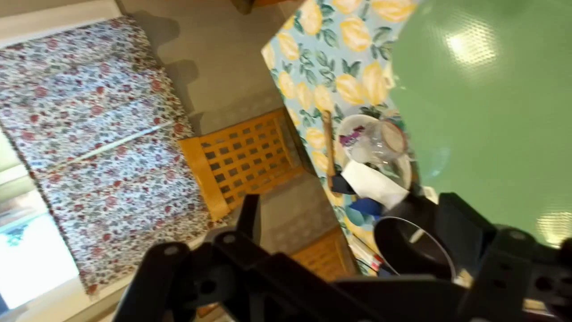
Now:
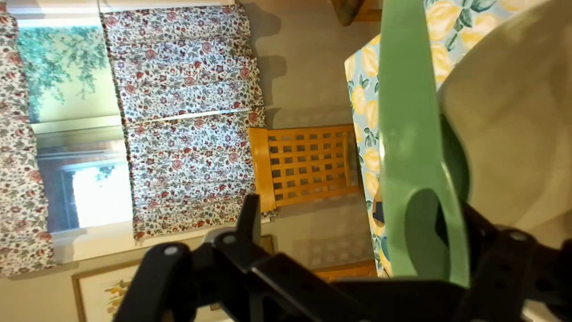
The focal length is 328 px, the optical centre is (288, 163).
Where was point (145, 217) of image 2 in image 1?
[92, 268]
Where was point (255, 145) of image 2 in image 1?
[190, 156]
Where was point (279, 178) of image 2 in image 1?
[225, 181]
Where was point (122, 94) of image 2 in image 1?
[20, 144]
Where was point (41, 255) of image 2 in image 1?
out of view
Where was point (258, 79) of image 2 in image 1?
[172, 88]
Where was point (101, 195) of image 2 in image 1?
[32, 262]
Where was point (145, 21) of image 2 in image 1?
[21, 57]
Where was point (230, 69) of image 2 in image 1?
[138, 85]
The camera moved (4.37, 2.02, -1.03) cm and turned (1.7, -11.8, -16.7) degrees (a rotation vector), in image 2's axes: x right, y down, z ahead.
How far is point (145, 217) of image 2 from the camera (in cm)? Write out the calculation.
In image 1: (92, 268)
Lens distortion: small
Corrected for the turn = (92, 268) rotated by (-1.7, 11.8, 16.7) degrees = (153, 222)
Parallax in x = 153 − 145 = 8 px, too small to triangulate
Depth by eye ≈ 155.9 cm
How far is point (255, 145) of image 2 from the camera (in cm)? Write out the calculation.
In image 1: (190, 156)
Lens distortion: small
Corrected for the turn = (190, 156) rotated by (-1.7, 11.8, 16.7) degrees = (264, 148)
Parallax in x = 264 − 255 = 9 px, too small to triangulate
Depth by eye ≈ 160.5 cm
